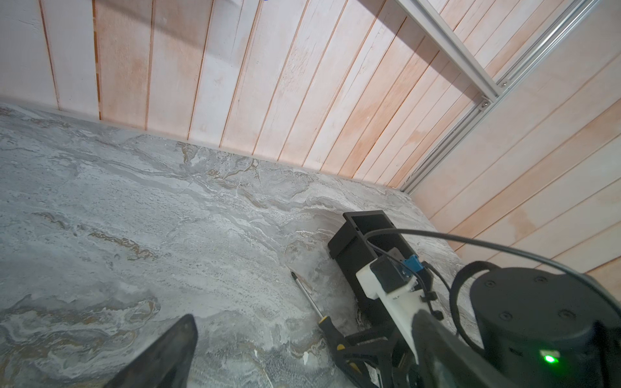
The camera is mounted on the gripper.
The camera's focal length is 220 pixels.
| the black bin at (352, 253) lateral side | right |
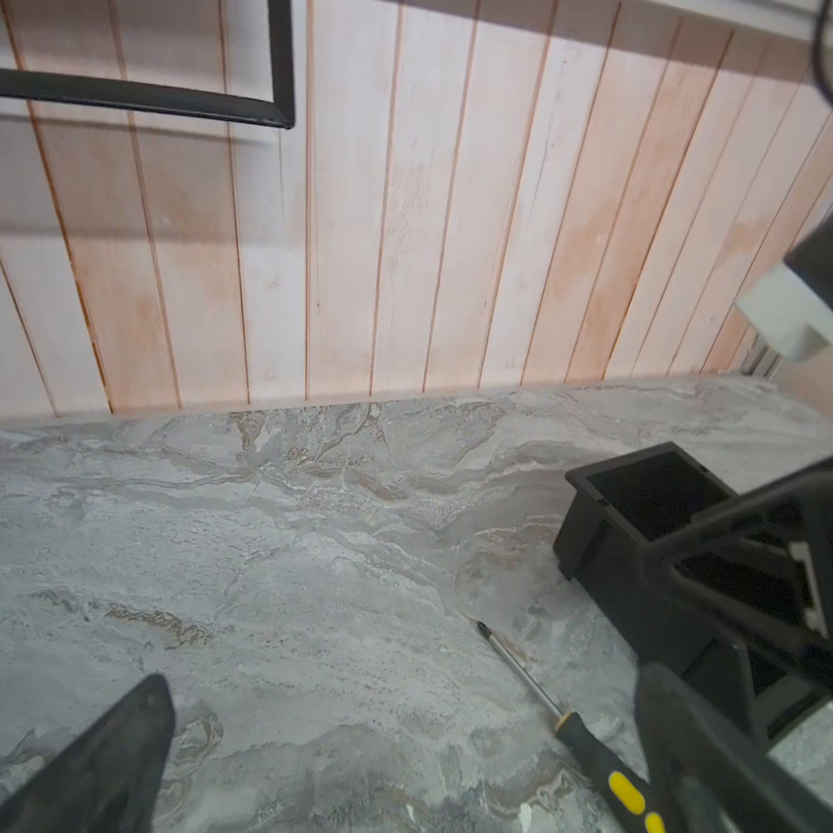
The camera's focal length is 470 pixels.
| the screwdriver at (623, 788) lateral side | right |
